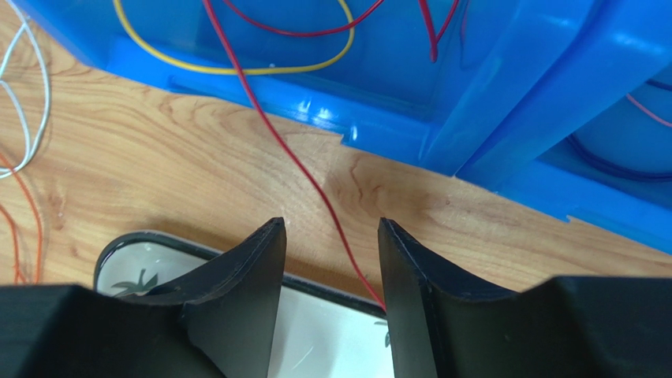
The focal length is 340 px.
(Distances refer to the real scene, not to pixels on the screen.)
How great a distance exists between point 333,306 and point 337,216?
0.163ft

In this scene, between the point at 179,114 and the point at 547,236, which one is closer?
the point at 547,236

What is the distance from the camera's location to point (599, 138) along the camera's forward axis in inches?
5.92

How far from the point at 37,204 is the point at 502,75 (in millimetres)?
287

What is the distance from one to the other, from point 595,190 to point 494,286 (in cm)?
6.3

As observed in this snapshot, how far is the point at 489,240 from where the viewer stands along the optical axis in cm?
17.4

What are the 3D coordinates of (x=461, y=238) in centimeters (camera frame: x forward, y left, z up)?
(17.6, -6.7, -2.7)

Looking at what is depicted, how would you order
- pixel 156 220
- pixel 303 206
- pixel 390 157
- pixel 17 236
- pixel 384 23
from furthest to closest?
pixel 17 236
pixel 156 220
pixel 303 206
pixel 384 23
pixel 390 157

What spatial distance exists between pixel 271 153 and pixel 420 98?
0.274ft

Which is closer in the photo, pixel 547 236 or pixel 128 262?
pixel 547 236

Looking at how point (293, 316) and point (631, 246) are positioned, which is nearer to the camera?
point (631, 246)

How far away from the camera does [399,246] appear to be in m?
0.106

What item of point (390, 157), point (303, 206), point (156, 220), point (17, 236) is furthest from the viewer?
point (17, 236)

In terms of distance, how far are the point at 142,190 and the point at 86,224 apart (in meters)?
0.054

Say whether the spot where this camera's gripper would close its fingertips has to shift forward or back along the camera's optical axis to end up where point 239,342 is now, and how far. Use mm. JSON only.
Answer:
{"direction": "back", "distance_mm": 70}

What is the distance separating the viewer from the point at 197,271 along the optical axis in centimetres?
9.0

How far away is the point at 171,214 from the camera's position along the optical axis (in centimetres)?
20.9

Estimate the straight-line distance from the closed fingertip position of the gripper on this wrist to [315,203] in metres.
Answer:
0.041

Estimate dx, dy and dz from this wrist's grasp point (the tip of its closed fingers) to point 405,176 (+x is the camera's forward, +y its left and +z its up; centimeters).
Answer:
(2.6, -3.8, 2.3)

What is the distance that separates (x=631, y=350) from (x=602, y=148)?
0.158 metres

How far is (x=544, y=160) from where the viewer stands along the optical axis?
0.373 feet

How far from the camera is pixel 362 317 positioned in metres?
0.190

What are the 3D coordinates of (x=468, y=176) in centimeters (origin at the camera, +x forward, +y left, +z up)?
(11.3, -4.5, 0.3)

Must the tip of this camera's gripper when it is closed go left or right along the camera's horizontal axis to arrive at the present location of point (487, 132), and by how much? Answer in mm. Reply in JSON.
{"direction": "right", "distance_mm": 40}

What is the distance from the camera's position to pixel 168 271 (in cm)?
21.2

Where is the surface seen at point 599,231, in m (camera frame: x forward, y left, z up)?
(0.162, -0.129, -0.022)

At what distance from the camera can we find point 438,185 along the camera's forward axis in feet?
0.568
